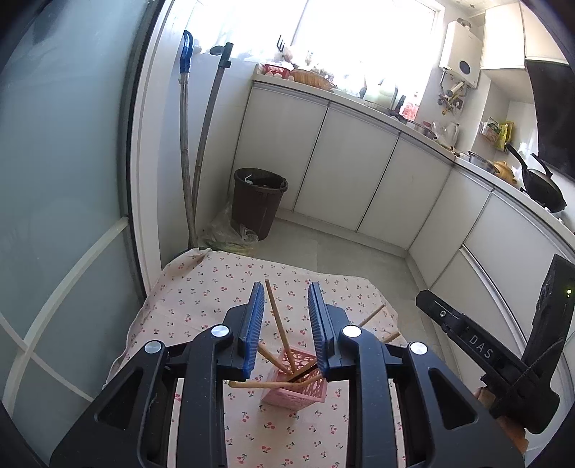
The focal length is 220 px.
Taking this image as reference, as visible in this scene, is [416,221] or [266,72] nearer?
[266,72]

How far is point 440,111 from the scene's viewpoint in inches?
49.61

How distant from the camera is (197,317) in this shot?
397 mm

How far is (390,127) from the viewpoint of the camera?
3.185ft

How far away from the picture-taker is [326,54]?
4.162 ft

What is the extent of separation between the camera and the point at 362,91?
1.317 m

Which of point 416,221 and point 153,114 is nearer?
point 153,114

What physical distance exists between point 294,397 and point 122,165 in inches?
16.25

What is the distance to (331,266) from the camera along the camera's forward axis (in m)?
1.125

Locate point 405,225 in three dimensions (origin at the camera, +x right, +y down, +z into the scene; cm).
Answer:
(73.6, -5.9, 124.7)

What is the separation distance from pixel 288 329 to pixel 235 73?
0.923 m

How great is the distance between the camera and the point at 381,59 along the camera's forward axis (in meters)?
1.200

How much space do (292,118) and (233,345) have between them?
113.2 centimetres

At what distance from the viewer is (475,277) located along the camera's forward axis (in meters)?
0.699

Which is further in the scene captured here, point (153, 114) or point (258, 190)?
point (258, 190)

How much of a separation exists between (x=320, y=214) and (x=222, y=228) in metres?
0.575

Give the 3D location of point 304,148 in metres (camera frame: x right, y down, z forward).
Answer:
(0.086, -0.449, 1.091)
